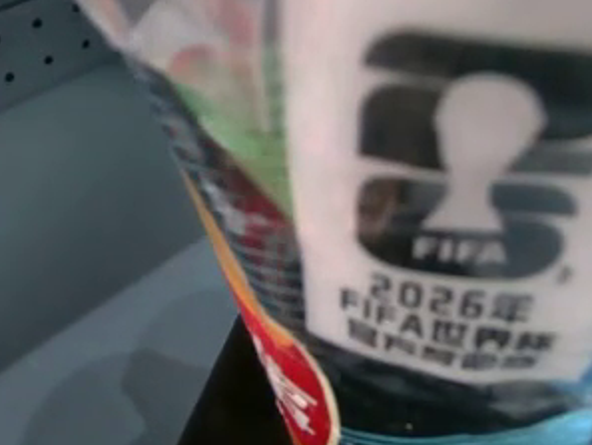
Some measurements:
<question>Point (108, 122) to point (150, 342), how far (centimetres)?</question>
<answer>15.3 centimetres</answer>
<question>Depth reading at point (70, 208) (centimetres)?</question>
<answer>33.6 centimetres</answer>
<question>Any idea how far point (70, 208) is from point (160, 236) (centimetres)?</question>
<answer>4.8 centimetres</answer>
